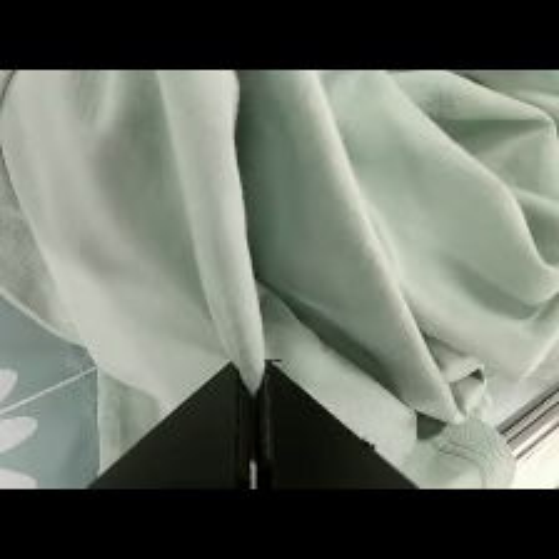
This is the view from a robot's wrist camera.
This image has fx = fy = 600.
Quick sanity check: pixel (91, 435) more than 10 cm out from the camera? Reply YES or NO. YES
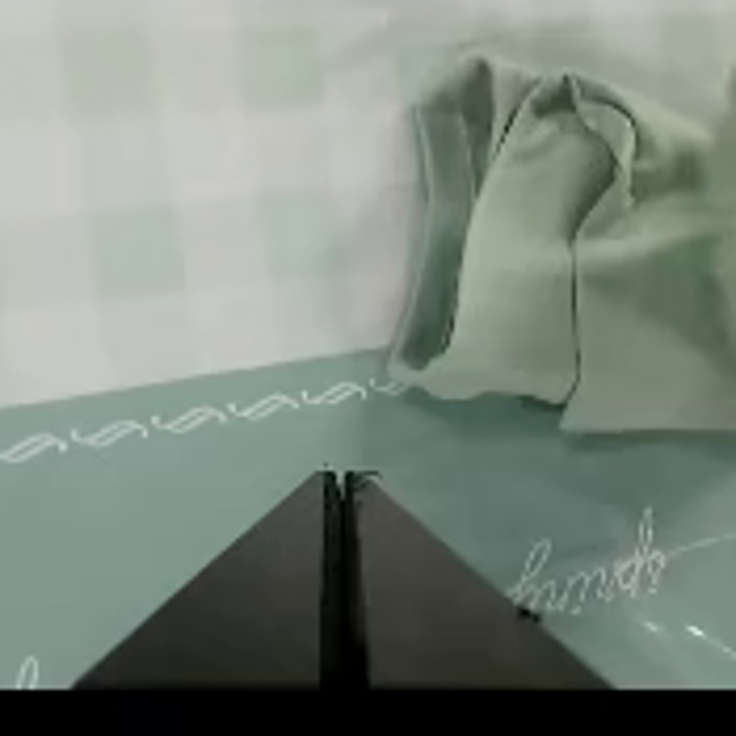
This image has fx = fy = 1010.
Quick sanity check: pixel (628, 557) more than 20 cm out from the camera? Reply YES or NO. YES
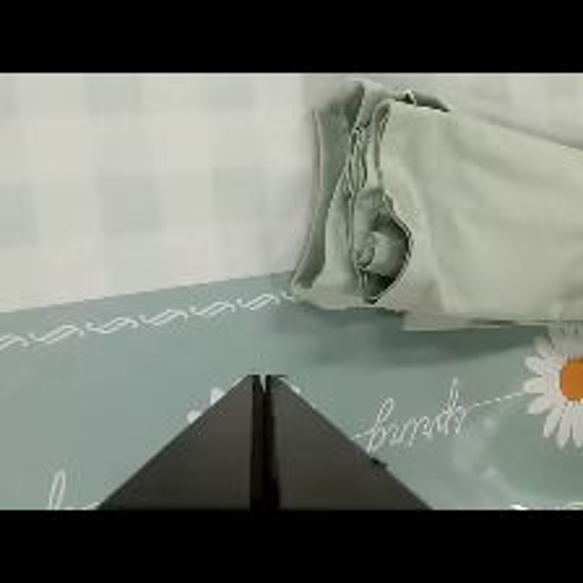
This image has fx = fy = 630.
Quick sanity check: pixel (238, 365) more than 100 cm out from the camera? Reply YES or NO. NO
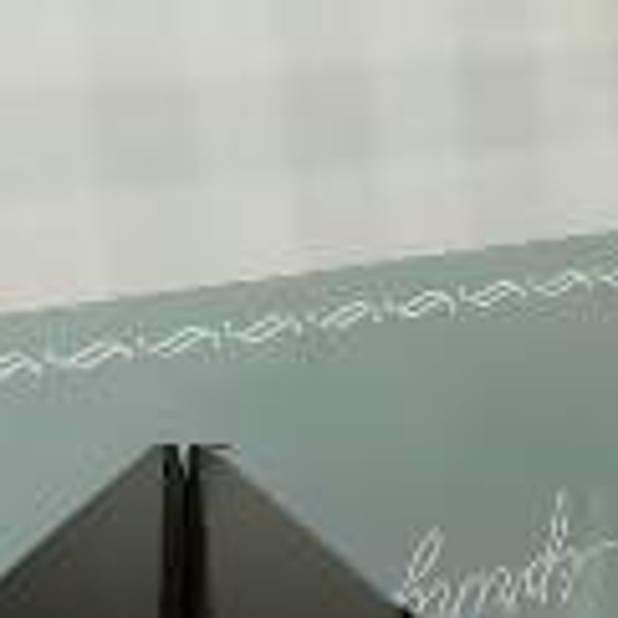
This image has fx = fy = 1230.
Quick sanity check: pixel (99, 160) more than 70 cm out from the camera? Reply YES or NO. NO
